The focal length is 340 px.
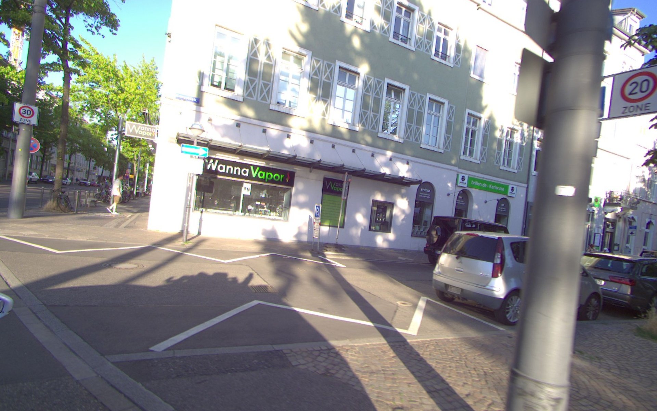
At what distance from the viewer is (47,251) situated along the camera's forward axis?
7136mm

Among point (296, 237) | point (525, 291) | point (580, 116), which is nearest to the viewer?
point (580, 116)

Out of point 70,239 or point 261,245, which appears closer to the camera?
point 70,239

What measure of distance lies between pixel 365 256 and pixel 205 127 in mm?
7742

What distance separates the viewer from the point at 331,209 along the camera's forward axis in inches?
598

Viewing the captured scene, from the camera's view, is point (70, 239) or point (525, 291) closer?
point (525, 291)

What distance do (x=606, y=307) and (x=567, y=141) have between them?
987 centimetres

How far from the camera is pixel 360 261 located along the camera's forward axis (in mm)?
12010

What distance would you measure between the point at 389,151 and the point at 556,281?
48.1 feet

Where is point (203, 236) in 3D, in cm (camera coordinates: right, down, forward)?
(-470, 78, 1257)

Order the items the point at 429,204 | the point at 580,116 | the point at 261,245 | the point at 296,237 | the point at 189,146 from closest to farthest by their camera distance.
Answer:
1. the point at 580,116
2. the point at 189,146
3. the point at 261,245
4. the point at 296,237
5. the point at 429,204

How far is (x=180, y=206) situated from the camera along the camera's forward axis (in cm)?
1243

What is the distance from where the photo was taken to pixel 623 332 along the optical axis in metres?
6.10

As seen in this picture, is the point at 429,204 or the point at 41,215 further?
the point at 429,204

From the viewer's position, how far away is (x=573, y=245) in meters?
2.00

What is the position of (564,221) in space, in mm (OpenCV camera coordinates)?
(1406, 36, 2029)

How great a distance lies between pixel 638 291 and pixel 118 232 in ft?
46.9

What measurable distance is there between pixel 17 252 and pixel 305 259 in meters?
6.75

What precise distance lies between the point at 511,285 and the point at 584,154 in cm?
439

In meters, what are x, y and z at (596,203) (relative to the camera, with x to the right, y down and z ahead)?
(1.57, -0.06, 1.99)

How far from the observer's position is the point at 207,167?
41.6 ft

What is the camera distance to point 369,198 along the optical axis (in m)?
15.9

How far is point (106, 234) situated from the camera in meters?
10.2
